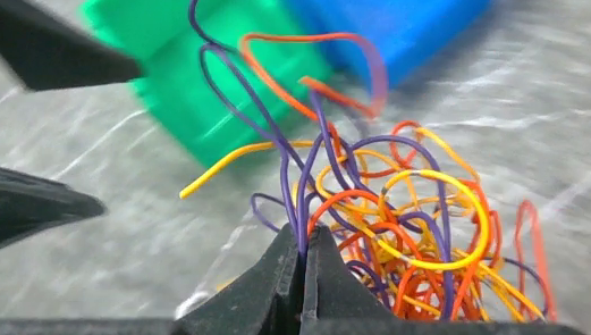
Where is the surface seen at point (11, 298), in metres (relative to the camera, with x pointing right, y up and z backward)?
(-0.239, -0.110, -0.427)

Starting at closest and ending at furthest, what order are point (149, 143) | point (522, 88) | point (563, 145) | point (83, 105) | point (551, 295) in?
1. point (551, 295)
2. point (563, 145)
3. point (522, 88)
4. point (149, 143)
5. point (83, 105)

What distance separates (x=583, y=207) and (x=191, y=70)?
13.29 inches

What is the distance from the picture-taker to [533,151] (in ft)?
1.071

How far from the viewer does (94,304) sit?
39.6 centimetres

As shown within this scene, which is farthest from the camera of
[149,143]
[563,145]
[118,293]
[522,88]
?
[149,143]

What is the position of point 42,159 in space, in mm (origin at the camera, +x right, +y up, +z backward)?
(-237, 7, -477)

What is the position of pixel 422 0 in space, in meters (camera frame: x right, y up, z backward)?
(0.105, 0.138, -0.401)

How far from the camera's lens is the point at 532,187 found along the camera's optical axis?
318mm

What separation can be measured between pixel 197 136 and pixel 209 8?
17.1cm

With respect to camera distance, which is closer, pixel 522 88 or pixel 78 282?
pixel 522 88

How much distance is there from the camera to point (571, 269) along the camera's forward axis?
11.48 inches

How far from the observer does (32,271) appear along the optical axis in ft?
1.410

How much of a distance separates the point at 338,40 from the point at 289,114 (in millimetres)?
83

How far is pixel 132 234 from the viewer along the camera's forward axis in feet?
1.344

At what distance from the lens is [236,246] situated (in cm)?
37.4

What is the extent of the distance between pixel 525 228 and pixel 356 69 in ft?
0.534

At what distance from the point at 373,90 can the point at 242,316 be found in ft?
1.020

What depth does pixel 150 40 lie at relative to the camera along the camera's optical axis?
464 mm

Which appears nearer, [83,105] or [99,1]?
[99,1]

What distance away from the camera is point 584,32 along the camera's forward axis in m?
0.347

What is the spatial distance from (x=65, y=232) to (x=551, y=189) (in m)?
0.389

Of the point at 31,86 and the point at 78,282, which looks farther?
the point at 78,282
